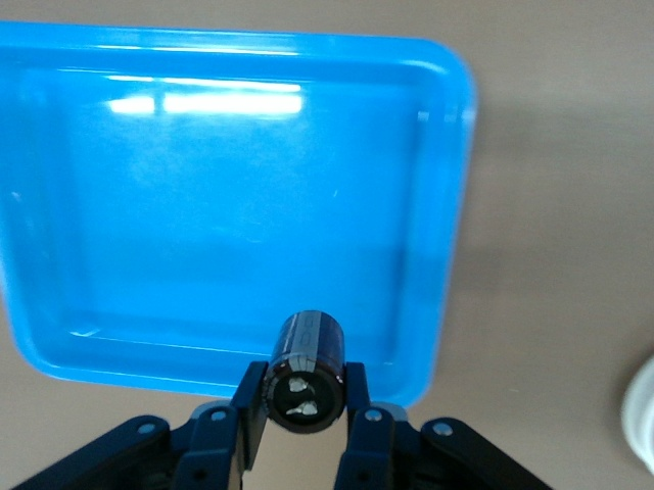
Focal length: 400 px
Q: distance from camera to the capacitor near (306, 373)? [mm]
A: ~131 mm
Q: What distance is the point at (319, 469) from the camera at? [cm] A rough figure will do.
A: ~37 cm
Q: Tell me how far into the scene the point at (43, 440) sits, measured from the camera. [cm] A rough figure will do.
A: ~39 cm
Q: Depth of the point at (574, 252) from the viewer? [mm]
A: ~286 mm
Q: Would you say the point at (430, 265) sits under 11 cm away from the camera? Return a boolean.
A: false
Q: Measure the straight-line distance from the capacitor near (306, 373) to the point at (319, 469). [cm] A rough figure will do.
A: ~29 cm
